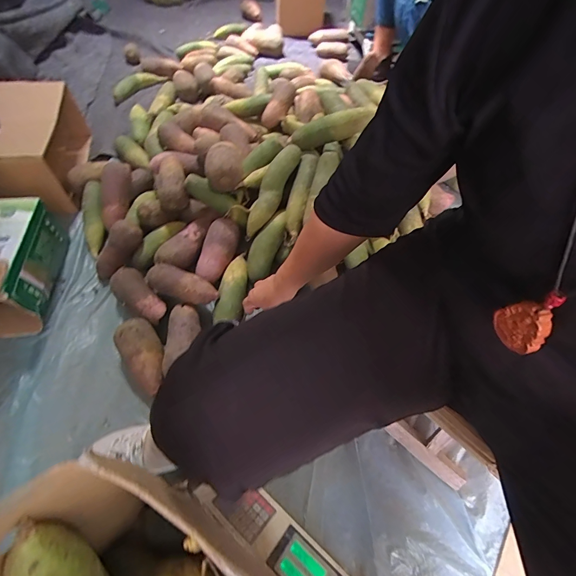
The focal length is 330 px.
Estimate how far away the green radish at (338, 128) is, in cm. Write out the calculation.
Opposite edges: (290, 141), (374, 115)
Actual size: about 20.2 cm
Size in the image = sqrt((374 - 290)^2 + (141 - 115)^2) = 88 px
Distance = focal length * actual size / size in the image = 330 * 20.2 / 88 = 75.8 cm
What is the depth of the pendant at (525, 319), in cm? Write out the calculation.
Opposite edges: (493, 324), (566, 300)
Actual size: about 5.3 cm
Size in the image = sqrt((566 - 493)^2 + (324 - 300)^2) = 77 px
Distance = focal length * actual size / size in the image = 330 * 5.3 / 77 = 22.7 cm
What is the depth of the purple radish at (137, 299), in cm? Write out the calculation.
Opposite edges: (116, 271), (158, 322)
Actual size: about 14.1 cm
Size in the image = sqrt((158 - 116)^2 + (322 - 271)^2) = 66 px
Distance = focal length * actual size / size in the image = 330 * 14.1 / 66 = 70.5 cm
